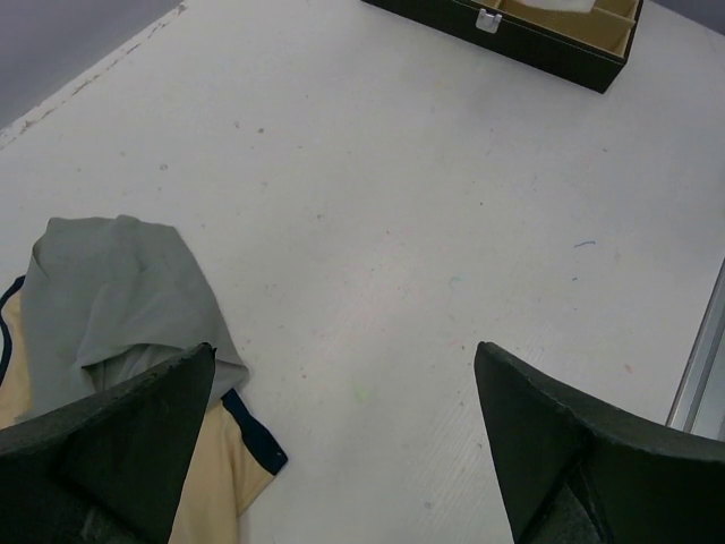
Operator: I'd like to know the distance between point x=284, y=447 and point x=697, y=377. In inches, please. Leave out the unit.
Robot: 15.1
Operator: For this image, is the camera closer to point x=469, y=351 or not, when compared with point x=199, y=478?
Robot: Nope
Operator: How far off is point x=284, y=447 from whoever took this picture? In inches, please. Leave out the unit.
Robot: 14.0
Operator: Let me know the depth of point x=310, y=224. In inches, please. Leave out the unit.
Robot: 17.3
